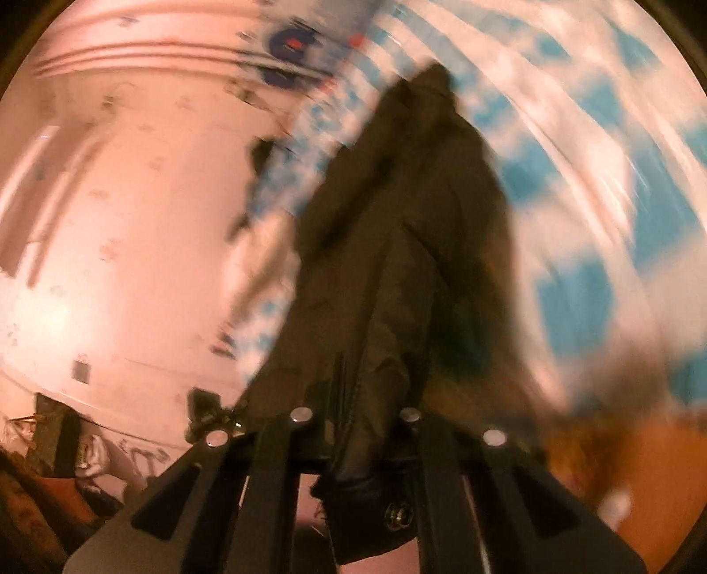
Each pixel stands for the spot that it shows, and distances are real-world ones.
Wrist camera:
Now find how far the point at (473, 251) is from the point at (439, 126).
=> 7.0 in
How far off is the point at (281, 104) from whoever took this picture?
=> 44.4 in
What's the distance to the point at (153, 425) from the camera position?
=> 29.2 in
